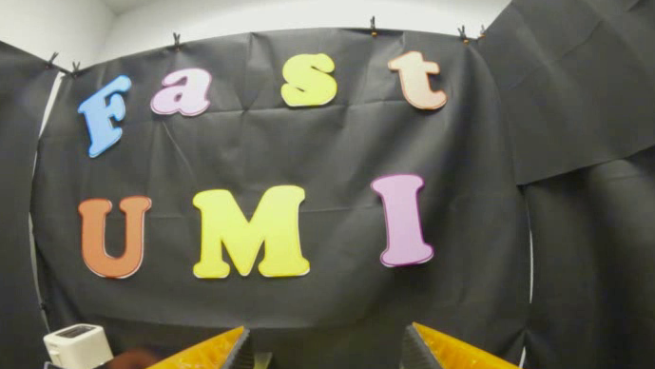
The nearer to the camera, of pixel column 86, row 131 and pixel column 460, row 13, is pixel column 86, row 131.
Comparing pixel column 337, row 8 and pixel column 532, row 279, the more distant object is pixel column 337, row 8.
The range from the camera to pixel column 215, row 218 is 907 millimeters.
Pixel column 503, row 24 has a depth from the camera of 883 millimeters.
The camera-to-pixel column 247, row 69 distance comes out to 1080 millimeters.
